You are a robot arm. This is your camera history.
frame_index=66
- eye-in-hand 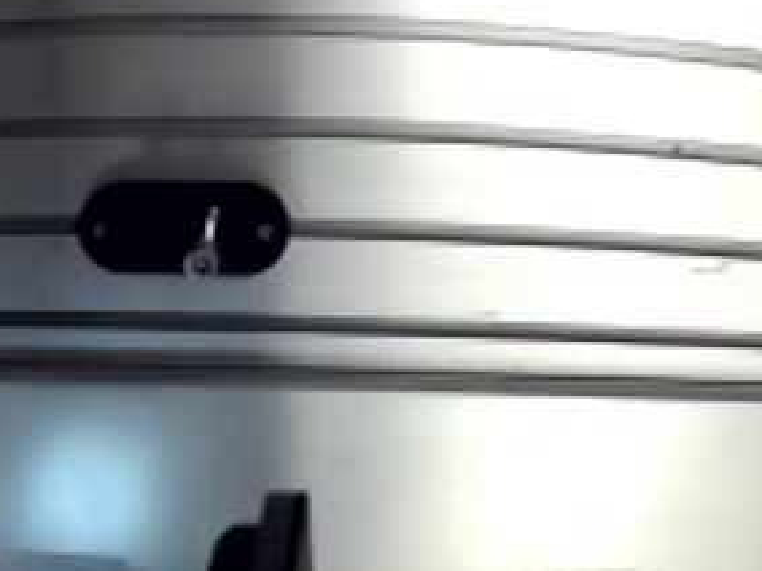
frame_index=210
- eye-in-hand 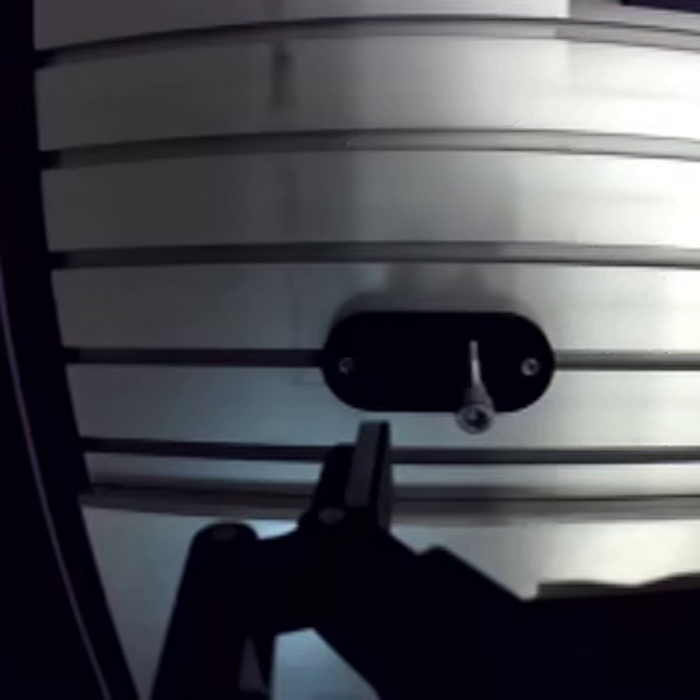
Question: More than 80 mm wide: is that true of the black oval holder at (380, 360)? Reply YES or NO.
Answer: NO

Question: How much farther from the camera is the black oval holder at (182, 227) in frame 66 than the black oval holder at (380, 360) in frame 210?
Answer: 174 mm

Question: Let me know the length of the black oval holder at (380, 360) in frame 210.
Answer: 106 mm

